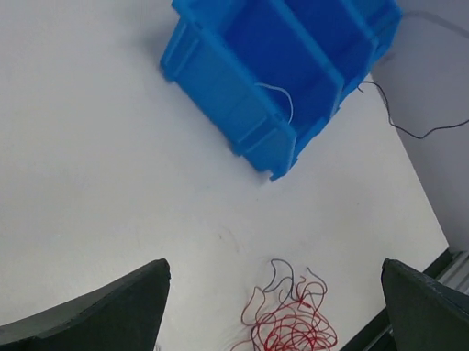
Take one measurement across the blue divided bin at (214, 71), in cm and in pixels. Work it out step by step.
Actual span ≈ 18.3 cm
Edge pixels: (202, 111), (299, 23)
Apparent span = √((299 − 202)² + (111 − 23)²) = 131 px
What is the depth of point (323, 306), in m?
0.549
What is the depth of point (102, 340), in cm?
9.3
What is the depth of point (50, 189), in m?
0.376
